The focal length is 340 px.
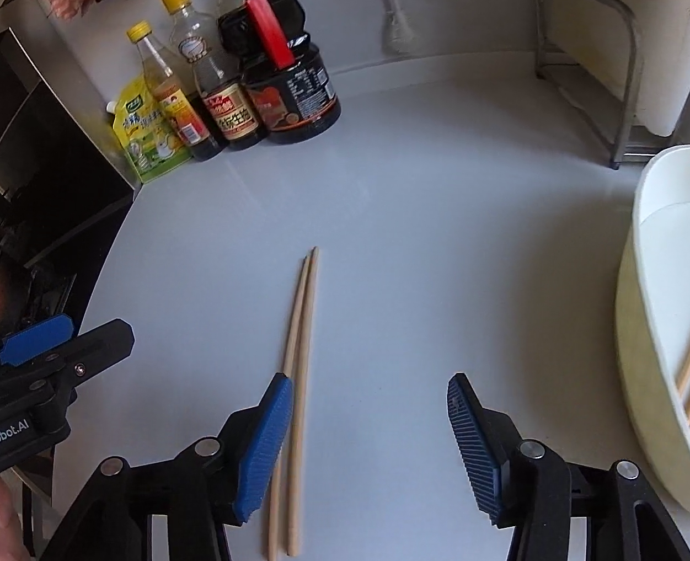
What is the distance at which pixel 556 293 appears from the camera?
20.6 cm

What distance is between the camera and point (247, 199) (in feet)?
1.21

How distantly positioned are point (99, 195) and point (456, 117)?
60.5 centimetres

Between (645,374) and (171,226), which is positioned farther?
(171,226)

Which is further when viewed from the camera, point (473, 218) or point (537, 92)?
point (537, 92)

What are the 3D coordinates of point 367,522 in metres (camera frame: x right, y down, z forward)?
(0.011, 0.145, 0.166)

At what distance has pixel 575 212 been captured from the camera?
0.23 metres

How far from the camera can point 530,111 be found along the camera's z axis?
0.32 meters

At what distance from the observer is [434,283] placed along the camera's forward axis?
24.0 cm

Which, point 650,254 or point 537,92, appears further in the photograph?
point 537,92

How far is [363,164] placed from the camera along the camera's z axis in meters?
0.34

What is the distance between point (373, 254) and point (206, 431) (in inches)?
7.67

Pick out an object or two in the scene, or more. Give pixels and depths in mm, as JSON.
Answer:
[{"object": "bowl", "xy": [644, 315], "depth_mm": 108}, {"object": "rack", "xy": [589, 67], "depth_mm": 232}]

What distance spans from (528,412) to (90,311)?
0.52 m

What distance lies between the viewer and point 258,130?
0.43m

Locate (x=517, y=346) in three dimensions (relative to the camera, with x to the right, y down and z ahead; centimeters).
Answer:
(11.1, 4.2, 19.7)

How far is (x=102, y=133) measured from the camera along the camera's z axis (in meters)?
0.43

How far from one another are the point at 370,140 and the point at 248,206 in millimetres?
154
